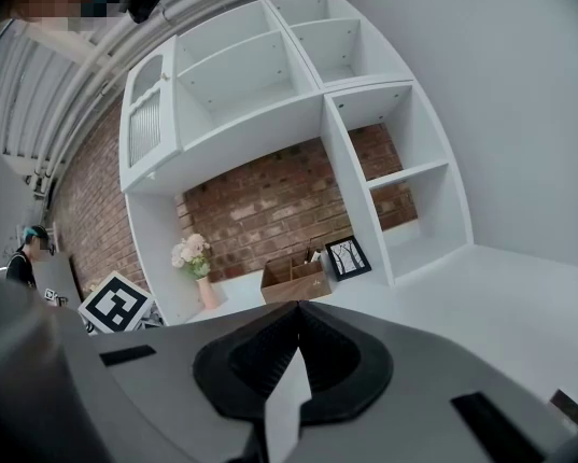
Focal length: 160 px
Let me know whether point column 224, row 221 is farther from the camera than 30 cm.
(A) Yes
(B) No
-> A
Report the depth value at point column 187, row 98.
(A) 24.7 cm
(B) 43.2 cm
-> B
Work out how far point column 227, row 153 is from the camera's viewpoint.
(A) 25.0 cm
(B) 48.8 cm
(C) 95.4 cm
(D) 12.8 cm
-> B
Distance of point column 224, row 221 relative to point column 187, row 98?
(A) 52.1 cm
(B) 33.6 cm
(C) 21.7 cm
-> A
